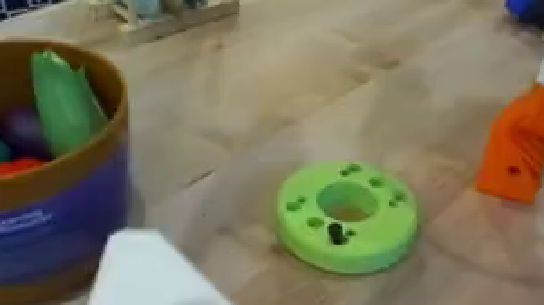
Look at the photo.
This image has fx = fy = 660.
- range to the spot at pixel (264,201): 434 millimeters.
- the spot at pixel (452,109) depth: 534 millimeters.
- the spot at pixel (132,157) camera range: 468 millimeters.
- the spot at pixel (44,107) range from camera: 365 millimeters.
